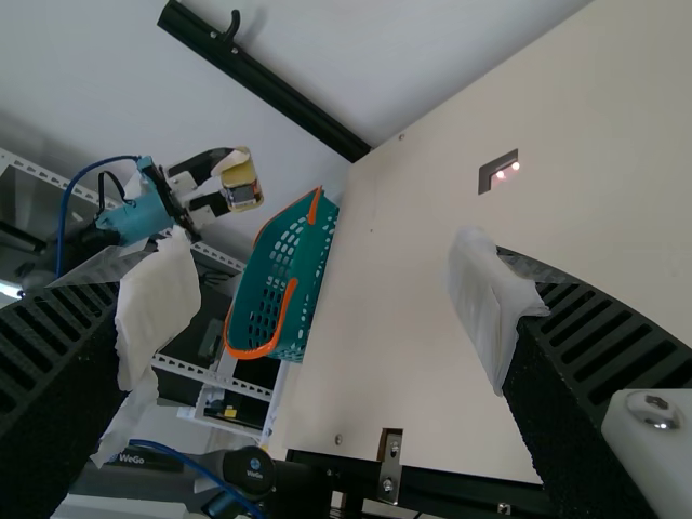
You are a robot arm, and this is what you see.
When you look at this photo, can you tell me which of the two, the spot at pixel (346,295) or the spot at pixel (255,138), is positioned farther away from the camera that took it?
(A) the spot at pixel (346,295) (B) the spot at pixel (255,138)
(B) the spot at pixel (255,138)
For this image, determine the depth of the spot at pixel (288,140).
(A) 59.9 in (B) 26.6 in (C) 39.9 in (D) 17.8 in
(C) 39.9 in
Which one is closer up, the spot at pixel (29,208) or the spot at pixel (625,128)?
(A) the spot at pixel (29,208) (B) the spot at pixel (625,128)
(B) the spot at pixel (625,128)
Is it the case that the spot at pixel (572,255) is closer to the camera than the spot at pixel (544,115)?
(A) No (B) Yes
(B) Yes
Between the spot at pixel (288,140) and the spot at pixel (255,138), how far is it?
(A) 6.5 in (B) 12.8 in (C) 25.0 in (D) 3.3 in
(D) 3.3 in
